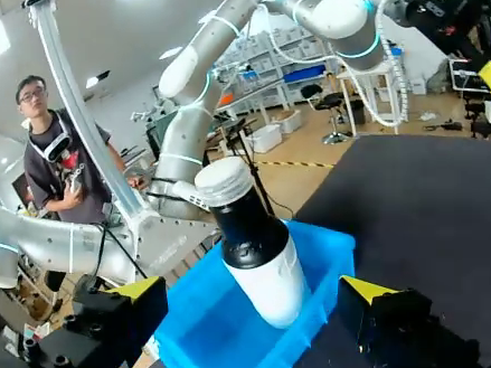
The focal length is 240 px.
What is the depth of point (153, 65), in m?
4.74
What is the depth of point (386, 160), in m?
0.45
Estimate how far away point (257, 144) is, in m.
2.88
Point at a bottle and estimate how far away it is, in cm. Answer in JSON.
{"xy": [261, 260], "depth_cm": 19.0}
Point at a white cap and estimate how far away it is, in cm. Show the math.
Position in the image: (224, 181)
Edge pixels: (199, 194), (247, 170)
Apparent span = √((247 − 199)² + (194 − 170)²) = 54 px
Actual span ≈ 3.9 cm
Distance = focal length × actual span ÷ apparent span = 240 × 3.9 ÷ 54 = 17.3 cm
